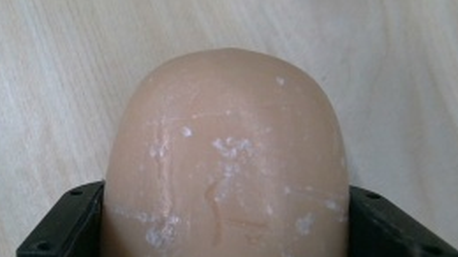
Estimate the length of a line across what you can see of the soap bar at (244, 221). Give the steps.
Physical size ≈ 5.1 cm
Edge pixels: (103, 217), (346, 224)
Size in pixels = √((346 - 103)² + (224 - 217)²) = 243 px
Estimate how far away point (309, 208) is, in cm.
7.4
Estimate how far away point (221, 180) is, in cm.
7.1
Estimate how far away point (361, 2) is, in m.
0.133
